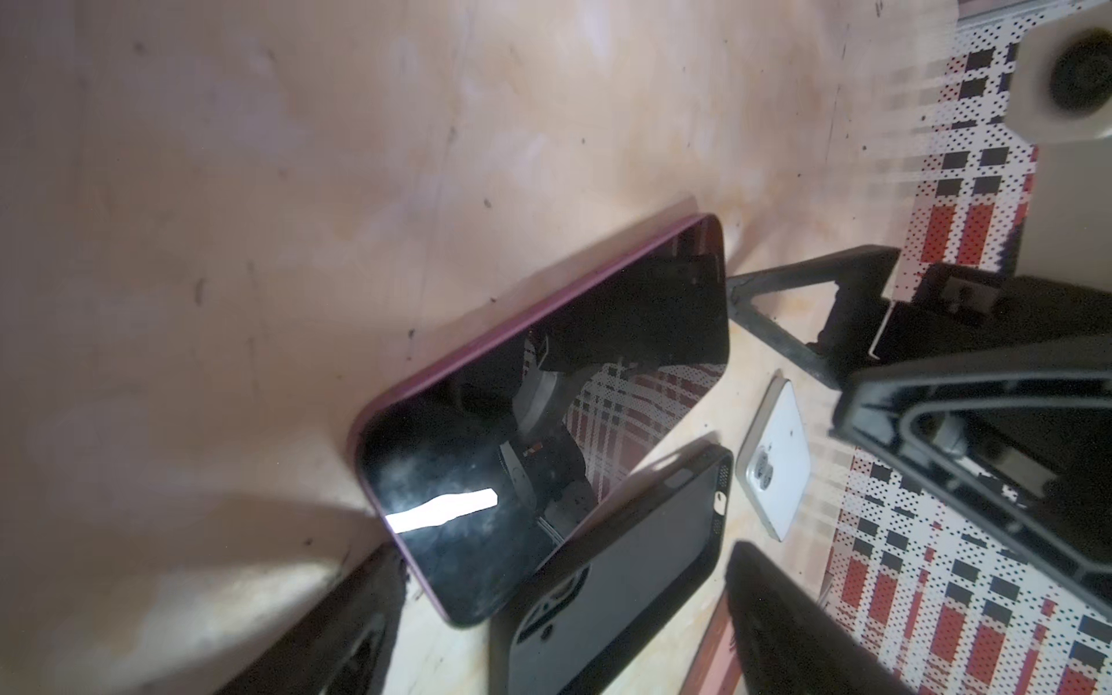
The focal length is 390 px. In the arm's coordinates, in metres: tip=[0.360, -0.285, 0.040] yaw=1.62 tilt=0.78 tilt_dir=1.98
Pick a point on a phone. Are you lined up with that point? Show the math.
Phone: pixel (542, 421)
Going straight down, the gripper lands at: (506, 524)
Offset right in the picture ≈ 0.013 m
Offset up in the picture ≈ 0.025 m
Picture right, in the arm's axes = (cos(yaw), sin(yaw)) = (cos(1.62), sin(1.62)) = (-0.049, 0.999)
Picture up, in the arm's axes = (-sin(yaw), cos(yaw)) = (-0.999, -0.049)
Move = offset right × picture right + offset up × picture up = 0.013 × (-0.049, 0.999) + 0.025 × (-0.999, -0.049) = (-0.026, 0.012) m
Goal = tip + move = (0.360, -0.285) + (-0.026, 0.012) = (0.334, -0.273) m
Distance to move = √((-0.026)² + 0.012²) = 0.029 m
Lined up (within 0.02 m)? 0.029 ≥ 0.02, so no
